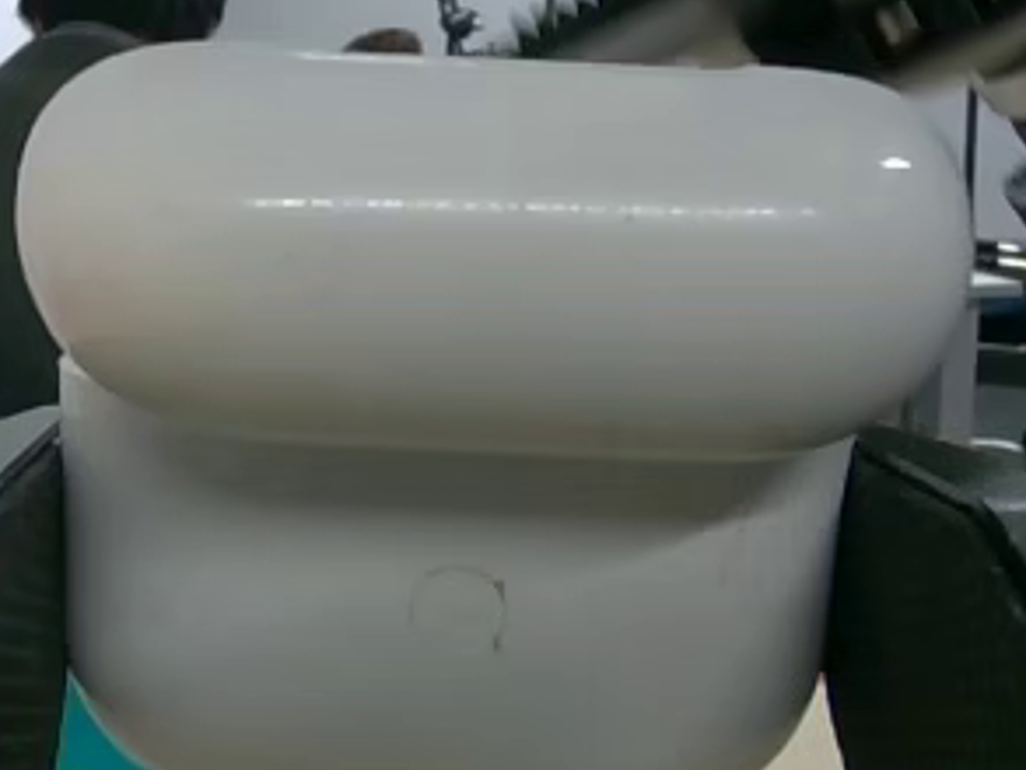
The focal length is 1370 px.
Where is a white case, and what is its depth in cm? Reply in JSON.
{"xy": [481, 474], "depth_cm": 8.4}
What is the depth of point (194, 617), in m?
0.087
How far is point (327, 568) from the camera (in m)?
0.086
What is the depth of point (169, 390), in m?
0.079
